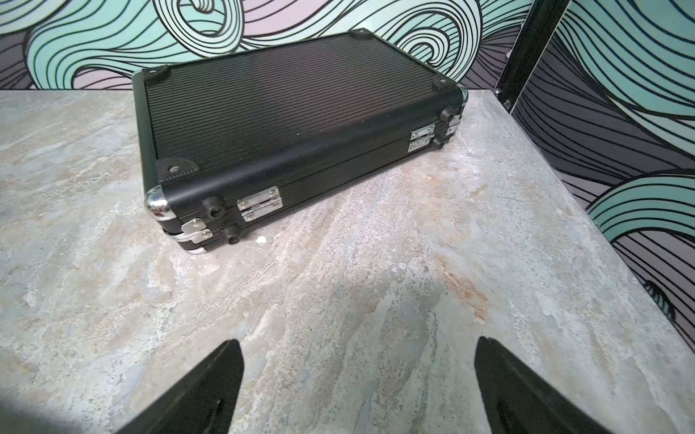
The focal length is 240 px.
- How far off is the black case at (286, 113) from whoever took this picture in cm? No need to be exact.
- Roughly 22 centimeters.
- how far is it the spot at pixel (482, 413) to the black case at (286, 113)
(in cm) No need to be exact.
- Roughly 25 centimeters.
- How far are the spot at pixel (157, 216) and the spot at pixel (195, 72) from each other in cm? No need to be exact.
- Roughly 17 centimeters.
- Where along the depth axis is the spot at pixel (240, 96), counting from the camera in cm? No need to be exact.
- Roughly 23 centimeters.
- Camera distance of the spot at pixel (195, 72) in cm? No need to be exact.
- Roughly 25 centimeters.
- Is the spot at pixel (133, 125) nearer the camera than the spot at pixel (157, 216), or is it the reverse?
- The spot at pixel (157, 216).
